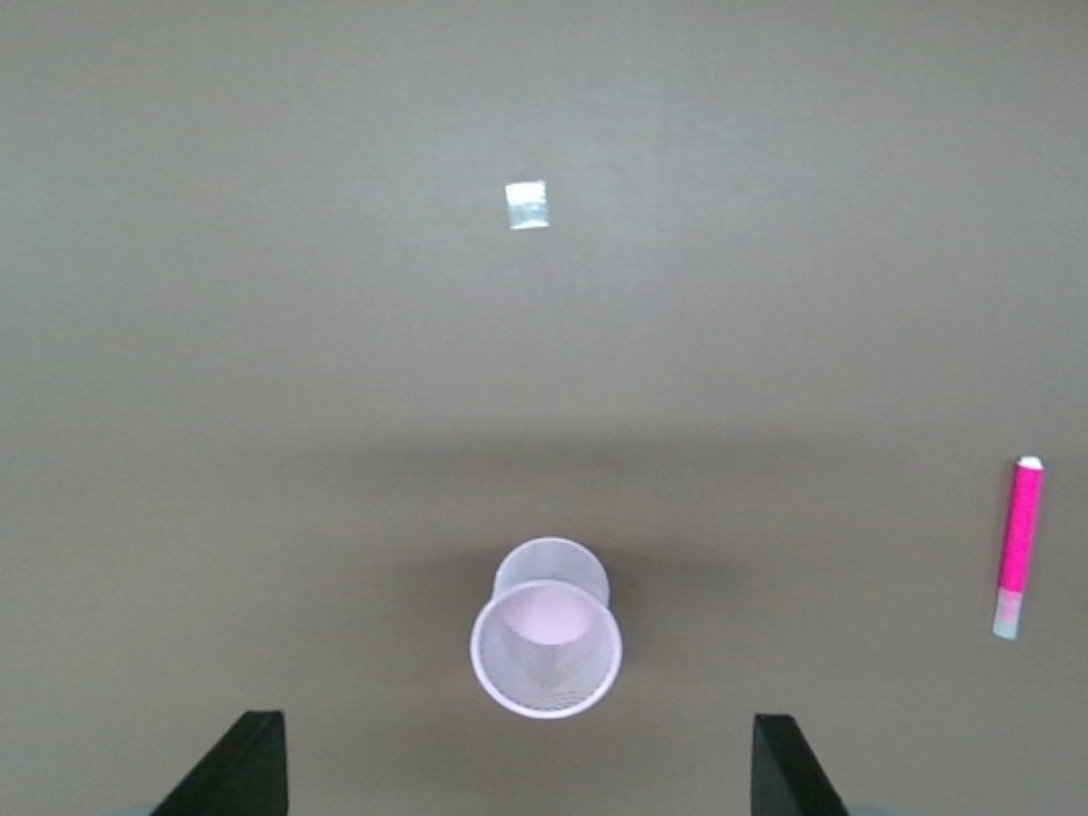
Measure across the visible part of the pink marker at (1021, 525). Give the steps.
Actual span ≈ 13.4 cm
Edges: (1005, 636), (1031, 458)
Span in the image = sqrt((1031 - 1005)^2 + (636 - 458)^2) = 180 px
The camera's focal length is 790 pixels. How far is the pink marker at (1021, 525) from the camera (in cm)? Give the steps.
Depth = focal length * actual span / span in the image = 790 * 13.4 / 180 = 58.8 cm
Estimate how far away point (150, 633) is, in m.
0.579
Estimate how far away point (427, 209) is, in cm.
51.6
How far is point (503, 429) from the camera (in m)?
0.546
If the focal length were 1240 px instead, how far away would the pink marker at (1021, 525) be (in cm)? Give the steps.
Depth = focal length * actual span / span in the image = 1240 * 13.4 / 180 = 92.3 cm
